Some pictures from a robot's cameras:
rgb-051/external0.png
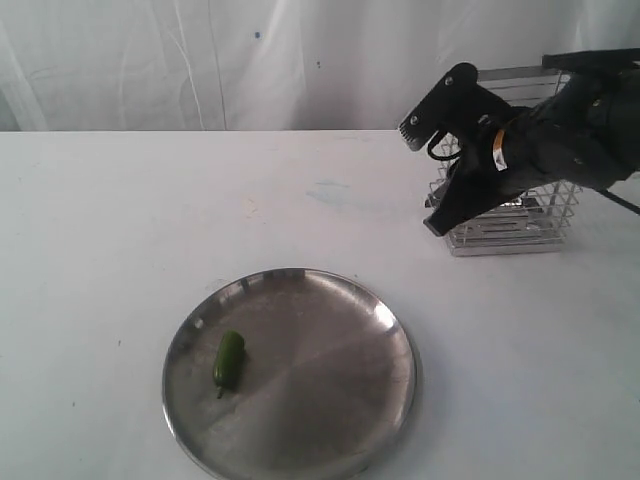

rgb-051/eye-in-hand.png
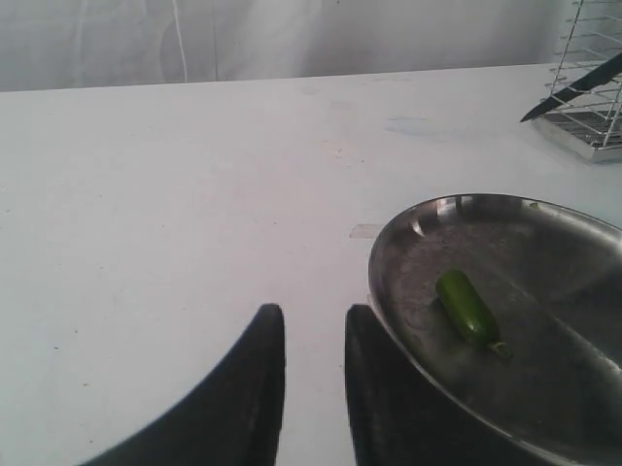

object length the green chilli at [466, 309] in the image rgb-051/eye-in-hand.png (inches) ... 2.5
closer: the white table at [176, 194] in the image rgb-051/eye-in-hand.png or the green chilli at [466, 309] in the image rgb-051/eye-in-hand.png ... green chilli
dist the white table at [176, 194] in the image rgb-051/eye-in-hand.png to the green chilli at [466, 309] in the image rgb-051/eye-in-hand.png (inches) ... 10.9
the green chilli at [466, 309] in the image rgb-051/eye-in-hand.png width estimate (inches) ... 1.0
